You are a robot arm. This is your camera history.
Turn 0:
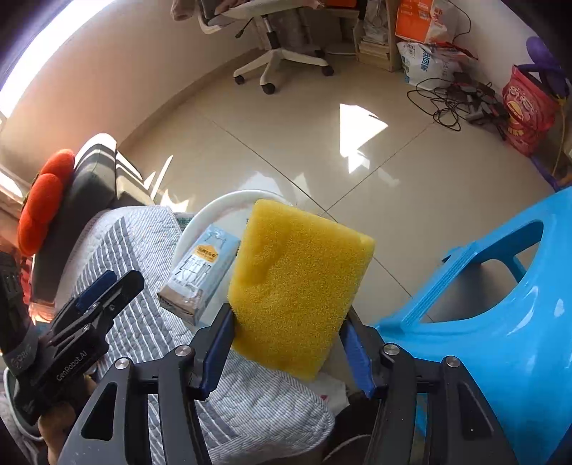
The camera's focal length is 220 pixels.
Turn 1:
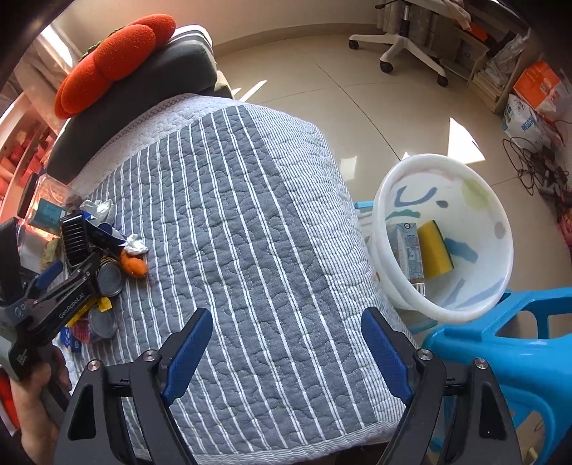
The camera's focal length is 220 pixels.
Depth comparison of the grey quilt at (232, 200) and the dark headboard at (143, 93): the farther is the dark headboard.
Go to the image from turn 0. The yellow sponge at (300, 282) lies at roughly 97mm from the camera.
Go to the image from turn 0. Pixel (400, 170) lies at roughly 566mm from the camera.
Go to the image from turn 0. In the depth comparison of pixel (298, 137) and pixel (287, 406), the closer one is pixel (287, 406).
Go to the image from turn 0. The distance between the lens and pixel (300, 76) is 890mm.
